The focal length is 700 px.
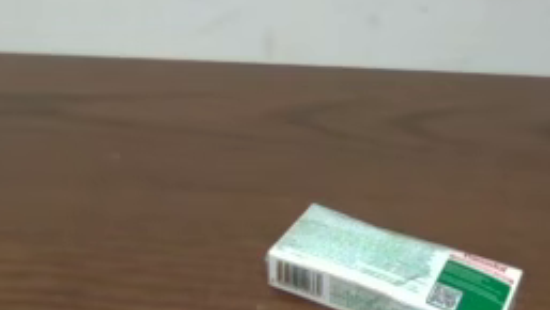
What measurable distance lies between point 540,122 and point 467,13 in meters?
0.113

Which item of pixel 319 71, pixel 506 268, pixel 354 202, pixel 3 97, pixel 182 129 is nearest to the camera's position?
pixel 506 268

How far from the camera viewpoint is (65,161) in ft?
1.583

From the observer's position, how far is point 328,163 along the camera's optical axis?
477 millimetres

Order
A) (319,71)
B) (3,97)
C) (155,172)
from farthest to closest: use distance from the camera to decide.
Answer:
(319,71) → (3,97) → (155,172)

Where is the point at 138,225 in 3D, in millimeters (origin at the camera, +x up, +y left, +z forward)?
(-42, 80, 417)

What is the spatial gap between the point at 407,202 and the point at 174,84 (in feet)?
0.799

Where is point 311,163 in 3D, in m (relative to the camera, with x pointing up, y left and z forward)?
(-0.006, -0.026, 0.478)

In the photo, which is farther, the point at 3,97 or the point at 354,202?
the point at 3,97

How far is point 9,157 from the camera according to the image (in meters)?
0.486

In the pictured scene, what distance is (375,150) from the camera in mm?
492

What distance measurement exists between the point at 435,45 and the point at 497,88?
0.064 metres

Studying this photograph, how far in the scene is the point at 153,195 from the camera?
1.459 feet

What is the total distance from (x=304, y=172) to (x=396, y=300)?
16.1cm

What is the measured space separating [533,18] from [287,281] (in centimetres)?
34.8

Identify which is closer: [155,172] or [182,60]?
[155,172]

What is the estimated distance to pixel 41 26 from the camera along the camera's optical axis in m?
0.621

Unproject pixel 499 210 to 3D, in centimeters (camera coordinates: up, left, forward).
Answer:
(-3.5, -14.2, 42.6)

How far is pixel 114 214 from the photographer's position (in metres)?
0.426

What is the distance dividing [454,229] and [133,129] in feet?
0.811

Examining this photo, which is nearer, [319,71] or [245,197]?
[245,197]

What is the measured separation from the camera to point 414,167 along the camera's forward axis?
1.545ft

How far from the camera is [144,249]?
39.6cm
